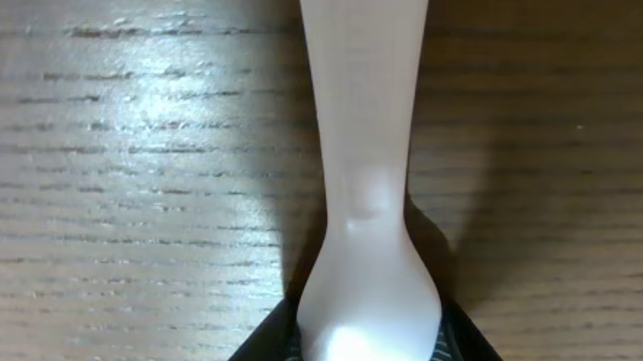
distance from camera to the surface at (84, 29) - 6.5cm
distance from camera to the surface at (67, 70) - 6.9cm
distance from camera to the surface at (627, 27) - 5.7cm
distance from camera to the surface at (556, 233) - 8.0cm
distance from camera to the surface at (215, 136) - 7.4cm
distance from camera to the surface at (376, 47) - 6.0cm
